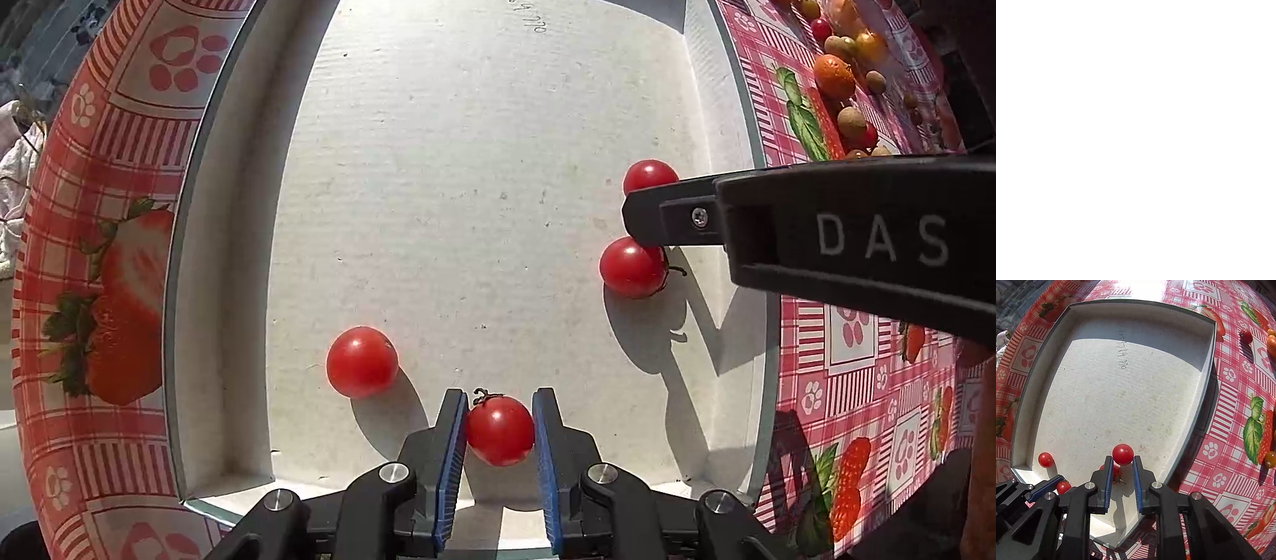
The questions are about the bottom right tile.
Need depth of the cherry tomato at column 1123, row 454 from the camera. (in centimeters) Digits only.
11.5
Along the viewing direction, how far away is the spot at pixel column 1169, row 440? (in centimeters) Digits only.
13.1
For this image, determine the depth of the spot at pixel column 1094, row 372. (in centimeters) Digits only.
14.7
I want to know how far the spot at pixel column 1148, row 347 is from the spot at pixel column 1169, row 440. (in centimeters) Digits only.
10.6
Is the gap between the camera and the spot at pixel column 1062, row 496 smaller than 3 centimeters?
Nope.
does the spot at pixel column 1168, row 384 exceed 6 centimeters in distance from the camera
Yep.
